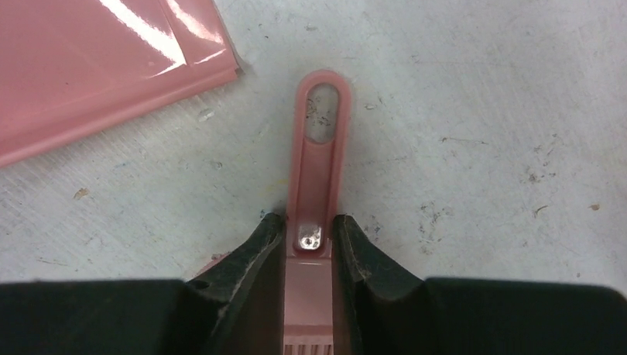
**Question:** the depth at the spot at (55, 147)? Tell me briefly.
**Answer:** The camera is 12.7 cm from the spot at (55, 147).

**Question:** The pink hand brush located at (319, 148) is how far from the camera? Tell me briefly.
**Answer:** The camera is 13.8 cm from the pink hand brush located at (319, 148).

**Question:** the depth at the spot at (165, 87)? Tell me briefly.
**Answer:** Its depth is about 12.3 cm.

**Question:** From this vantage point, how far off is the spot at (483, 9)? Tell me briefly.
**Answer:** Somewhere near 12.3 cm.

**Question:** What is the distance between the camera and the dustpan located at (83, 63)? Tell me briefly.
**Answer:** Its depth is about 11.8 cm.

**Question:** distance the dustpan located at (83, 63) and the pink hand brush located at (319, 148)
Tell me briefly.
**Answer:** ~9.0 cm

